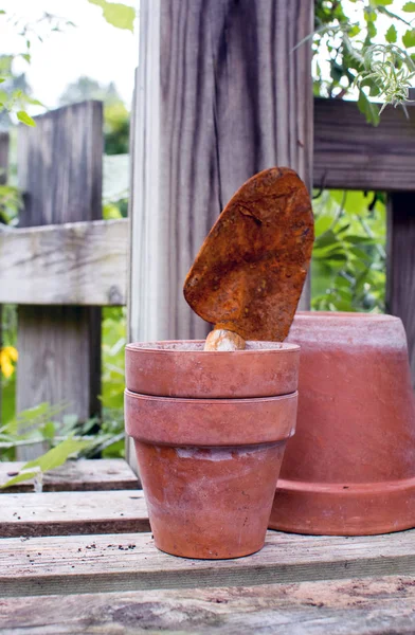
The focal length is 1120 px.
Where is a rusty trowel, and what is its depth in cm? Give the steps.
Pixel: (253, 262)
Edge pixels: (221, 349), (287, 167)
Span in pixels = sqrt((287 - 221)^2 + (349 - 167)^2) = 194 px
True span ≈ 13.5 cm
Depth = focal length * true span / span in pixels = 1120 * 13.5 / 194 = 77.9 cm
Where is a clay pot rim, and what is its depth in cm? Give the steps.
Pixel: (172, 348)
Edge pixels: (125, 348), (299, 348)
Span in pixels = 299 - 125 = 174 px
True span ≈ 11.8 cm
Depth = focal length * true span / span in pixels = 1120 * 11.8 / 174 = 76.0 cm
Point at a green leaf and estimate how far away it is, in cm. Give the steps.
Pixel: (57, 455)
Edge pixels: (22, 469), (90, 441)
Span in pixels = sqrt((90 - 22)^2 + (469 - 441)^2) = 74 px
True span ≈ 5.7 cm
Depth = focal length * true span / span in pixels = 1120 * 5.7 / 74 = 86.3 cm
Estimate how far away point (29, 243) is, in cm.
124.0
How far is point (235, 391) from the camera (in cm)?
71.0
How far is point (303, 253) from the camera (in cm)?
78.9
